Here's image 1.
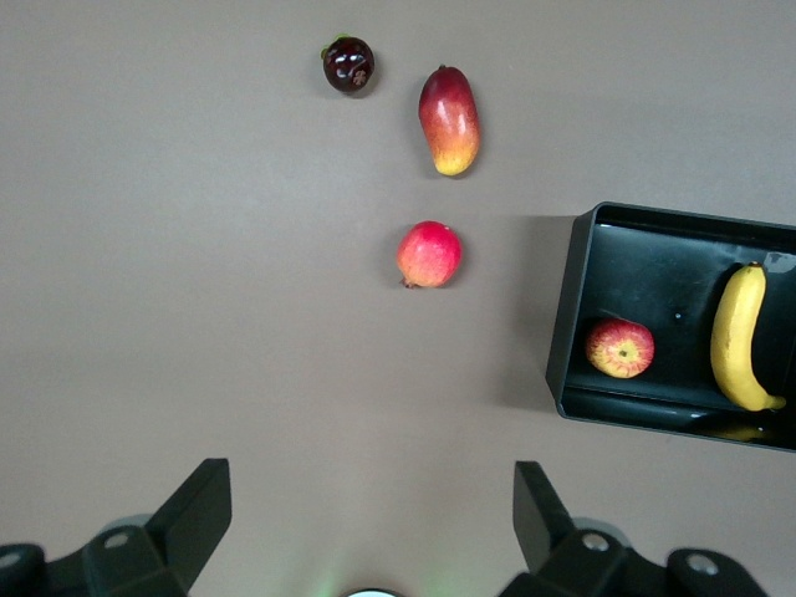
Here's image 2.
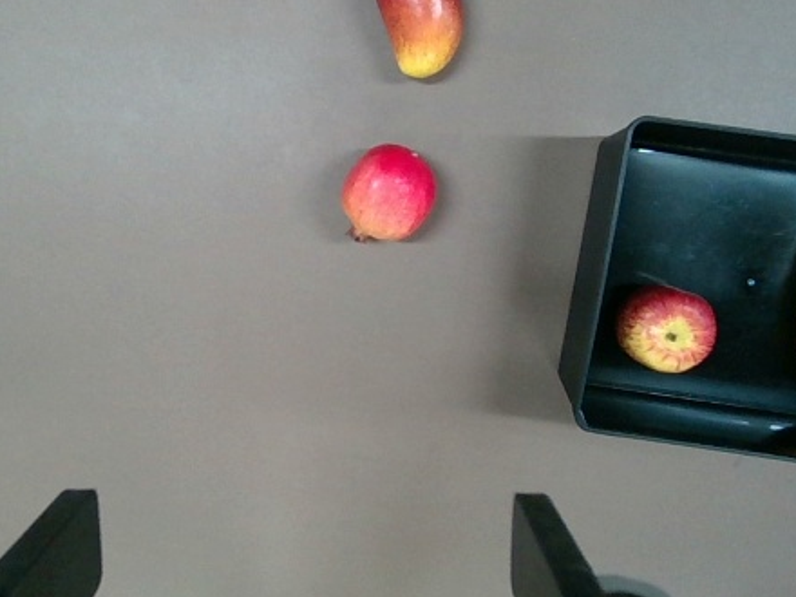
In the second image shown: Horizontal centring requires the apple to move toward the left.
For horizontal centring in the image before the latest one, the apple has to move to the left.
